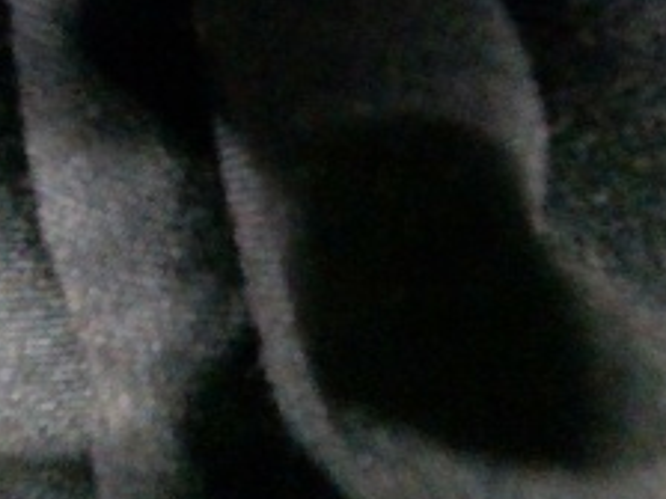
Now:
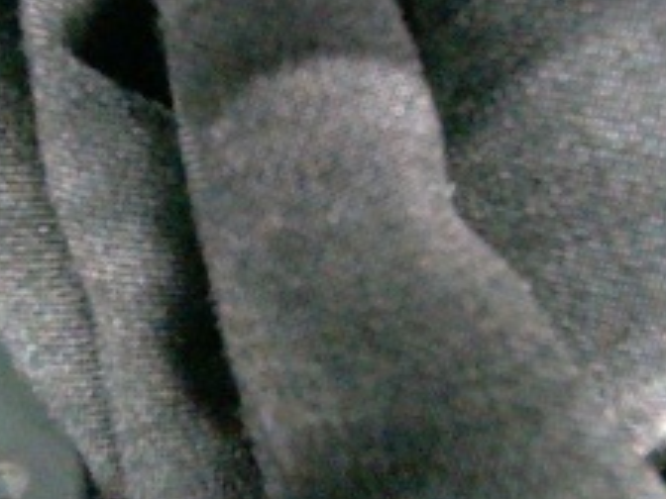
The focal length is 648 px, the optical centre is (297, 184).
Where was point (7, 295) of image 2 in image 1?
moved
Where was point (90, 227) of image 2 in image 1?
moved
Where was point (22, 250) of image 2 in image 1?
moved
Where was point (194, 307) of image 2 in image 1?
on the gripper
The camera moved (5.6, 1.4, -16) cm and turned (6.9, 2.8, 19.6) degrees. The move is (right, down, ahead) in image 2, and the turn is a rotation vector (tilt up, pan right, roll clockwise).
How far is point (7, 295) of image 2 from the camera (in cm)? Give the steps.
Match in image 1: it moved, so can't triangulate
Estimated depth ≈ 5.9 cm
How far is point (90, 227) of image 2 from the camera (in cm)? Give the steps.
Match in image 1: it moved, so can't triangulate
Estimated depth ≈ 5.7 cm
